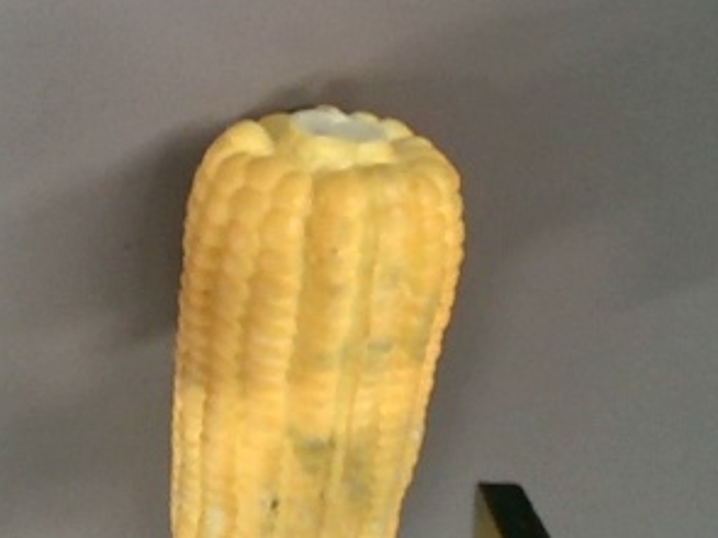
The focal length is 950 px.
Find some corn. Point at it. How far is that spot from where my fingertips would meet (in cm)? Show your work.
Where the fingertips would meet: at (204, 505), depth ~ 16.4 cm
Corn: at (322, 217), depth ~ 15.8 cm
Forward = object depth - fingertip depth = 15.8 - 16.4 = -0.6 cm
Right of the fingertips ~ 2.0 cm
Down from the fingertips ~ -5.0 cm
Straight-line distance = sqrt(forward**2 + right**2 + down**2) = sqrt((-0.6)**2 + 2.0**2 + (-5.0)**2) = 5.4 cm
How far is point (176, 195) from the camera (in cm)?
19.9
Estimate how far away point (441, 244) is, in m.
0.164
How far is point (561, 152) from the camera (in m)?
0.199
